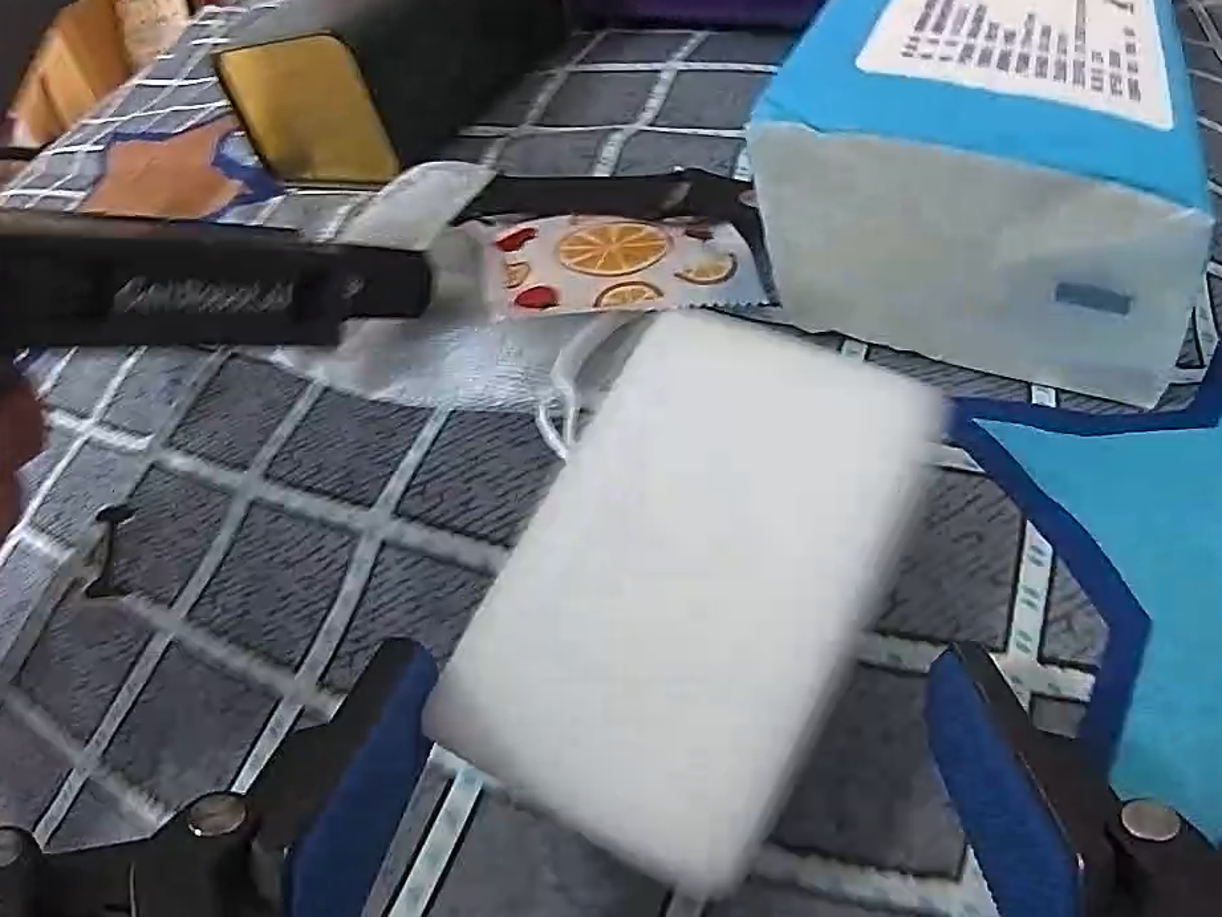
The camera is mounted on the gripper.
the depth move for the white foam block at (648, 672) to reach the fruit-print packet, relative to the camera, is farther
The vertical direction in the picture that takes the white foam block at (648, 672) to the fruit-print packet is up.
